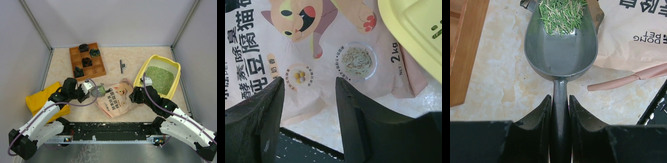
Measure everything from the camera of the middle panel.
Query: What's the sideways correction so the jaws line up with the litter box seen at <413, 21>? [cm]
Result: right: 9.8cm
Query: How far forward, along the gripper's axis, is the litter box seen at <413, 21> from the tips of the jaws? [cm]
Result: approximately 5.6cm
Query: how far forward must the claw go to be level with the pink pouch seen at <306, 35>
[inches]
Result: approximately 3.4in
